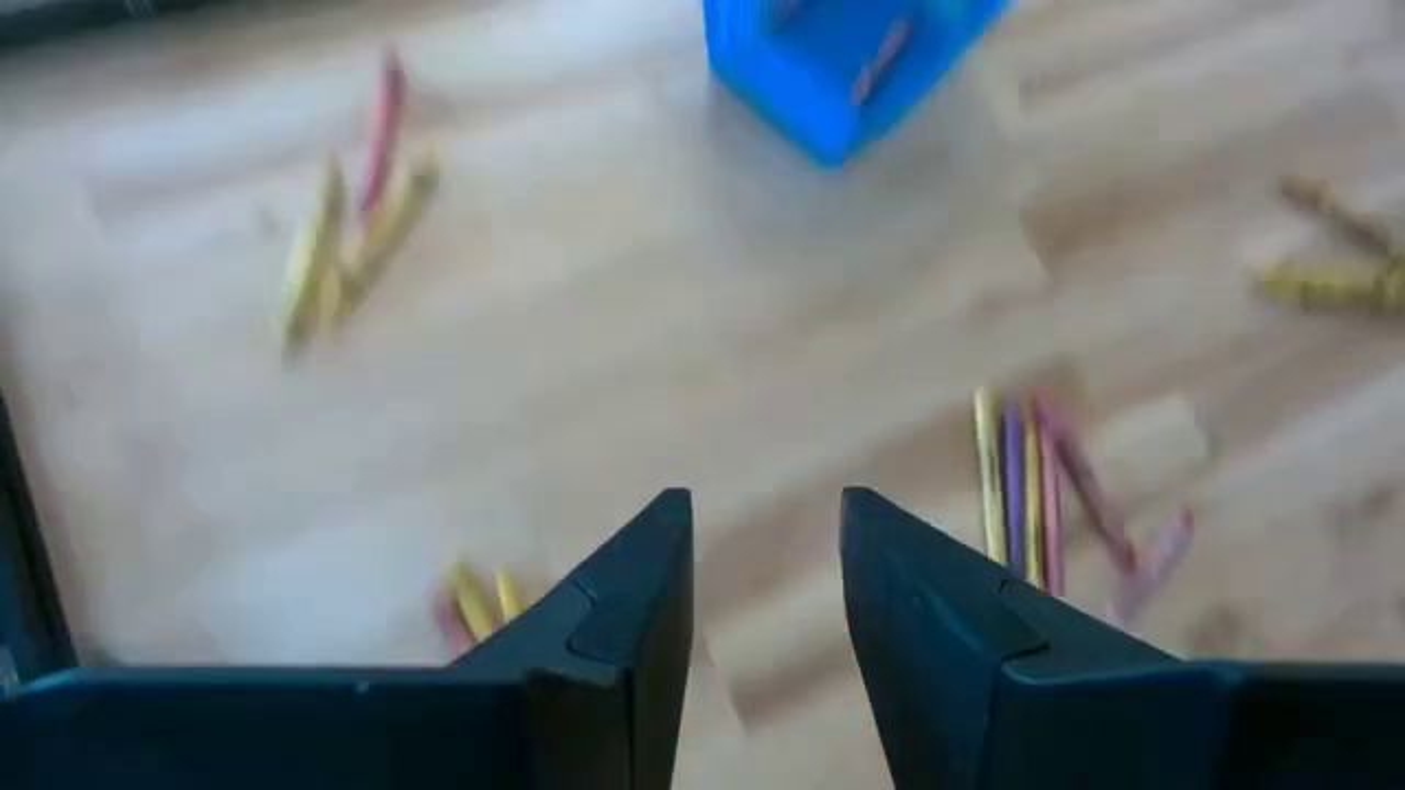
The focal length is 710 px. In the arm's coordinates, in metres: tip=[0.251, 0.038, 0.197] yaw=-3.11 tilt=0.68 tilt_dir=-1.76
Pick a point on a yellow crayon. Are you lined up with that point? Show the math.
Yellow crayon: at (988, 424)
Where the gripper would land if it went straight down: (647, 594)
Offset right in the picture ~ 0.168 m
Offset up in the picture ~ 0.082 m
Picture right, in the arm's axes = (cos(yaw), sin(yaw)) = (cos(-3.11), sin(-3.11)) = (-1.000, -0.032)
Picture up, in the arm's axes = (-sin(yaw), cos(yaw)) = (0.032, -1.000)
Move = offset right * picture right + offset up * picture up = 0.168 * (-1.000, -0.032) + 0.082 * (0.032, -1.000) = (-0.165, -0.087) m
Goal = tip + move = (0.251, 0.038) + (-0.165, -0.087) = (0.086, -0.049) m
Length of the move = sqrt((-0.165)**2 + (-0.087)**2) = 0.187 m
Lined up (within 0.02 m)? 0.187 >= 0.02, so no
